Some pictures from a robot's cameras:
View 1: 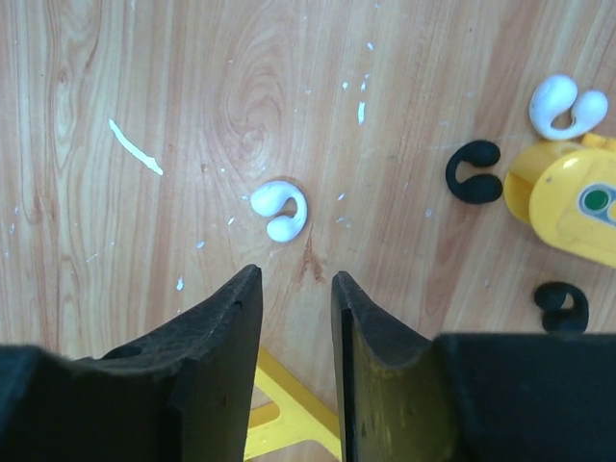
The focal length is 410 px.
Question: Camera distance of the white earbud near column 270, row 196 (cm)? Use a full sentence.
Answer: The range from the camera to the white earbud near column 270, row 196 is 18.7 cm.

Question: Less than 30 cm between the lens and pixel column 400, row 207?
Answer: yes

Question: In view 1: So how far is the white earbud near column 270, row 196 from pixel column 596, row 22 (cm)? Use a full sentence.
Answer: The vector from the white earbud near column 270, row 196 to pixel column 596, row 22 has a length of 14.6 cm.

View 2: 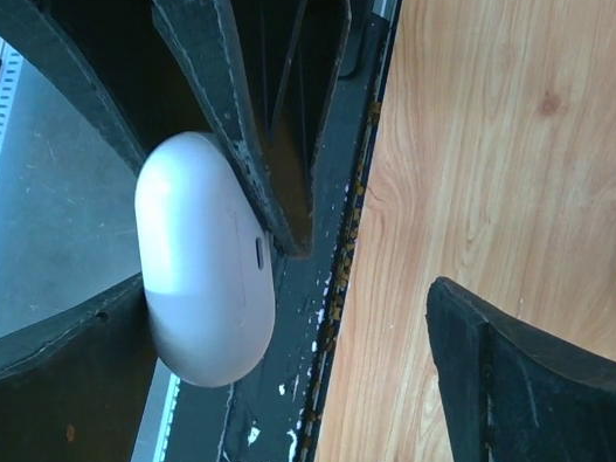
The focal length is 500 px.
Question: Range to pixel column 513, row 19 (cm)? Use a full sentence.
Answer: The scene depth at pixel column 513, row 19 is 33.5 cm.

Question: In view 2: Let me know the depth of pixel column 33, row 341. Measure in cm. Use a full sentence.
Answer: Looking through the camera, pixel column 33, row 341 is about 9.5 cm away.

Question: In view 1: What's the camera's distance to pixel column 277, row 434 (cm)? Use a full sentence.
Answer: Seen from the camera, pixel column 277, row 434 lies at a depth of 22.1 cm.

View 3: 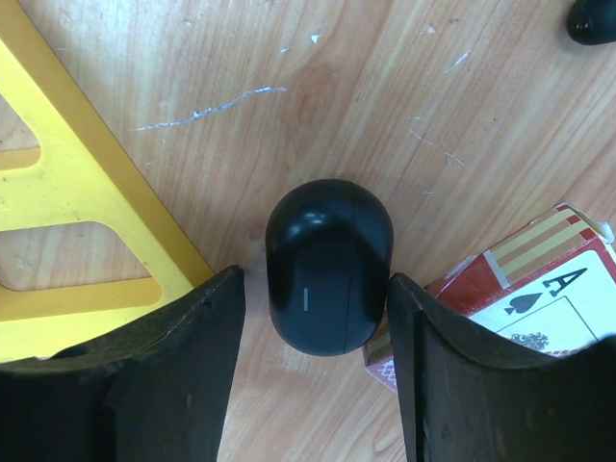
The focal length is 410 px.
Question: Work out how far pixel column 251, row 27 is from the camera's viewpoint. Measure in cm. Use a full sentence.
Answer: Pixel column 251, row 27 has a depth from the camera of 10.7 cm.

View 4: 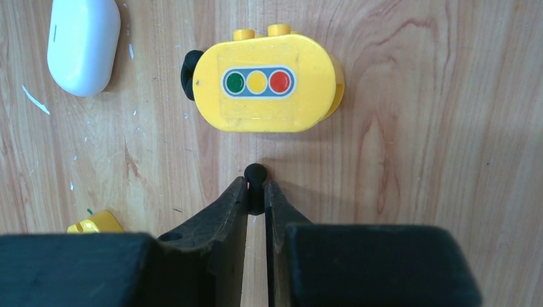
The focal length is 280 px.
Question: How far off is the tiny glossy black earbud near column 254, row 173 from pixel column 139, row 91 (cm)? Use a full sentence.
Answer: Pixel column 139, row 91 and the tiny glossy black earbud near column 254, row 173 sit about 9.4 cm from each other.

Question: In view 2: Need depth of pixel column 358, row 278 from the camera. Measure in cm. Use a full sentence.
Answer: From the lens, pixel column 358, row 278 is about 36.4 cm away.

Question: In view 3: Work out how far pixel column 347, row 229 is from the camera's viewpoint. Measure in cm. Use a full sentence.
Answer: Seen from the camera, pixel column 347, row 229 lies at a depth of 11.6 cm.

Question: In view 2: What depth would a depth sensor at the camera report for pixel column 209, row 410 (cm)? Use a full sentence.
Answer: From the lens, pixel column 209, row 410 is about 40.8 cm away.

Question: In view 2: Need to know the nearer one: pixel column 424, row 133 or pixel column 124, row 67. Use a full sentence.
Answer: In the depth comparison of pixel column 424, row 133 and pixel column 124, row 67, the closer one is pixel column 124, row 67.

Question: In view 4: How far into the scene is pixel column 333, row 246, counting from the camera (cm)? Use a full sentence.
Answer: The camera sees pixel column 333, row 246 at a depth of 3.3 cm.

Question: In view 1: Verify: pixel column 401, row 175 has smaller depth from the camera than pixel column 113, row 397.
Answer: no

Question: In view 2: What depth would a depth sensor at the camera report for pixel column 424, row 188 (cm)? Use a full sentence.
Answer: Seen from the camera, pixel column 424, row 188 lies at a depth of 34.9 cm.

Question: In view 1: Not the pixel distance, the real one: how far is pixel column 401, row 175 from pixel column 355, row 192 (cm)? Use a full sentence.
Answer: Pixel column 401, row 175 and pixel column 355, row 192 sit about 2.2 cm from each other.

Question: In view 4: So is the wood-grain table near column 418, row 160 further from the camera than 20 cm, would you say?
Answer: no

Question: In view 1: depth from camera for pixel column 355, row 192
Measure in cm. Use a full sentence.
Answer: The camera sees pixel column 355, row 192 at a depth of 18.8 cm.

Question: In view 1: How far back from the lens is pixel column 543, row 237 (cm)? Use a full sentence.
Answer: Pixel column 543, row 237 appears at a camera distance of 15.2 cm.

